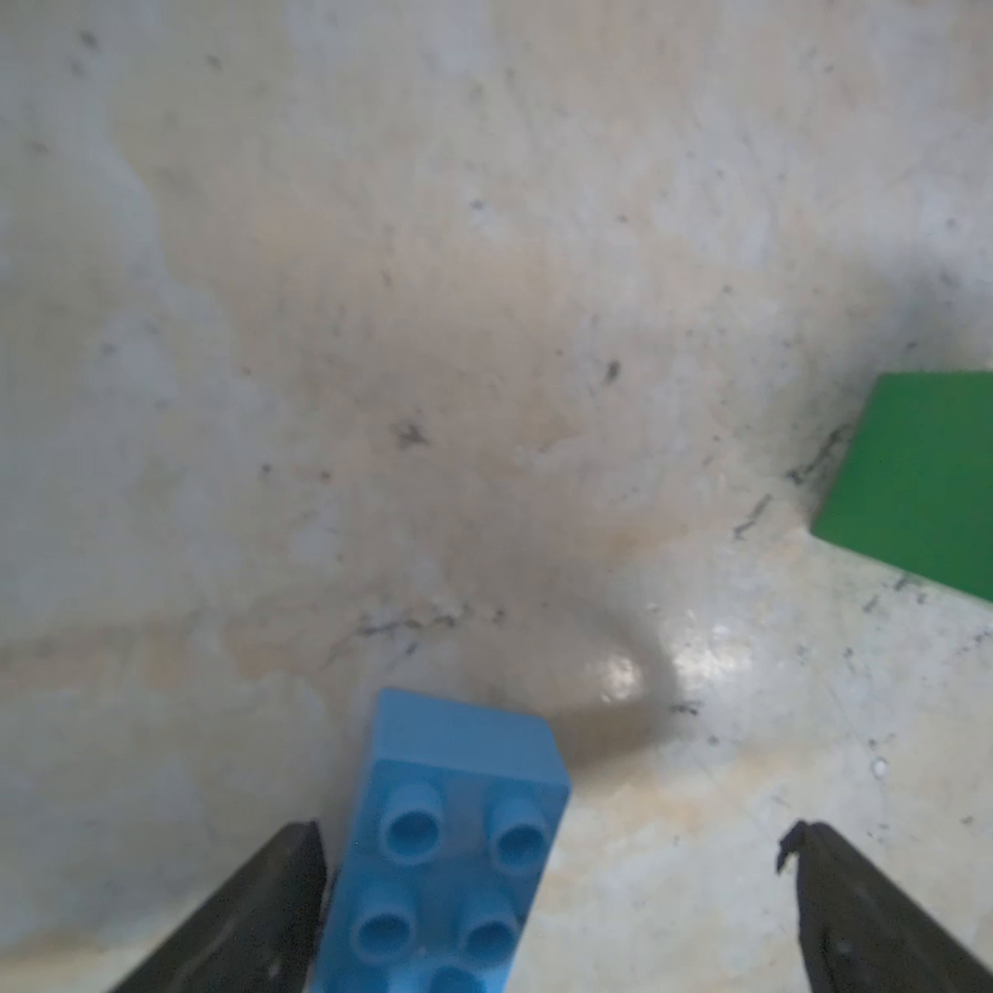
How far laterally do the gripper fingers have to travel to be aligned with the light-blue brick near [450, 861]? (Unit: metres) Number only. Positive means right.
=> -0.014
